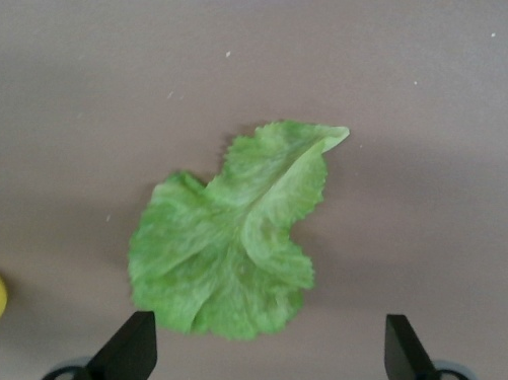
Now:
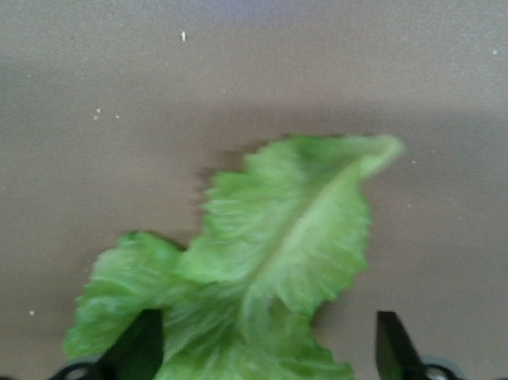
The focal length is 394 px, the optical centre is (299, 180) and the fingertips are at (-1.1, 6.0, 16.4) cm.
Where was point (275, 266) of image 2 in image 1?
[266, 200]
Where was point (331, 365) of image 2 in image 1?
[295, 265]
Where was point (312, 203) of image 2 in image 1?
[293, 164]
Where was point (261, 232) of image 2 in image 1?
[258, 177]
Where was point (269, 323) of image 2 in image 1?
[259, 235]
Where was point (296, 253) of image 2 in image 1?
[280, 192]
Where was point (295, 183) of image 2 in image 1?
[284, 150]
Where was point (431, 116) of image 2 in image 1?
[373, 118]
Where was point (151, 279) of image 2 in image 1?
[187, 200]
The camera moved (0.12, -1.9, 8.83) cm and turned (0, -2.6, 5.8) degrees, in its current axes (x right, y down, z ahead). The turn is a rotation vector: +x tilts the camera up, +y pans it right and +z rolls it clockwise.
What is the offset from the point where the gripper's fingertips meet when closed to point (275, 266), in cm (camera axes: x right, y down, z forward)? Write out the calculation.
In image 1: (266, 200)
Lens distortion: small
Without the rotation = (266, 200) rotated by (0, 2.6, -5.8) degrees = (286, 202)
Shift in y = 202 - 266 = -64 px
Pixels from centre = 202 - 180 = 22 px
Depth = (focal length × move down - pixels from centre × move ahead) / shift = (394 × (-1.9) - 22 × 8.83) / (-64) = (-748.6 - 194.26) / (-64) = -942.86 / (-64) = 14.7 cm
Right of the camera = (x - centre x) × depth / focal length = (275 - 299) × 14.7 / 394 = -0.9 cm
Down from the camera = (y - centre y) × depth / focal length = (266 - 180) × 14.7 / 394 = 3.2 cm
Offset = (right, down, depth) - fingertips = (-0.9, 3.2, 14.7) - (-1.1, 6.0, 16.4) = (0.2, -2.8, -1.7) cm
Between the fingers? no
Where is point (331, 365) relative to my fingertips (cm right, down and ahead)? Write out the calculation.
In image 1: (295, 265)
Lens distortion: small
Without the rotation = (295, 265) rotated by (0, 2.6, -5.8) degrees = (321, 264)
Shift in y = 264 - 365 = -101 px
Pixels from centre = 264 - 180 = 84 px
Depth = (focal length × move down - pixels from centre × move ahead) / shift = (394 × (-1.9) - 84 × 8.83) / (-101) = (-748.6 - 741.72) / (-101) = -1490.32 / (-101) = 14.8 cm
Right of the camera = (x - centre x) × depth / focal length = (331 - 299) × 14.8 / 394 = 1.2 cm
Down from the camera = (y - centre y) × depth / focal length = (365 - 180) × 14.8 / 394 = 6.9 cm
Offset = (right, down, depth) - fingertips = (1.2, 6.9, 14.8) - (-1.1, 6.0, 16.4) = (2.3, 0.9, -1.6) cm
Between the fingers? maybe
